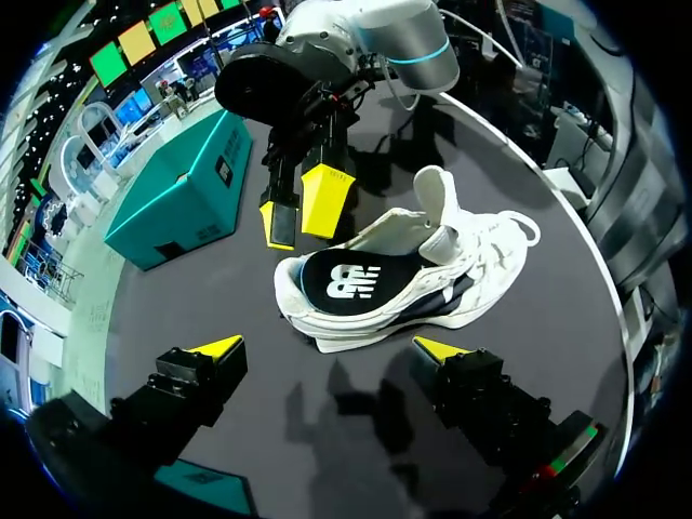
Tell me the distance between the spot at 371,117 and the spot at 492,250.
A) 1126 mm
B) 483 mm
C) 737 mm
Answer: B
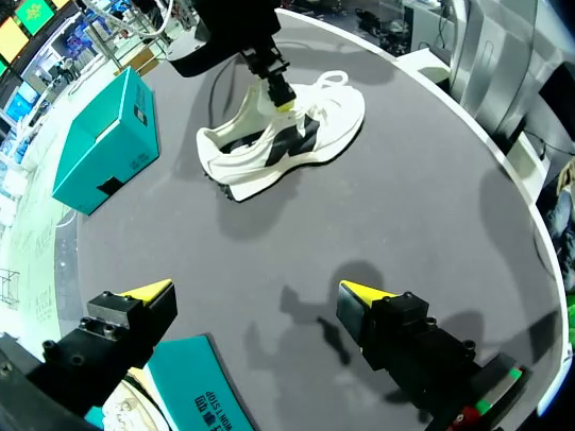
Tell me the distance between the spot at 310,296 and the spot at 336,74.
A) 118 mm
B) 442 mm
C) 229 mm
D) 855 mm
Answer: B
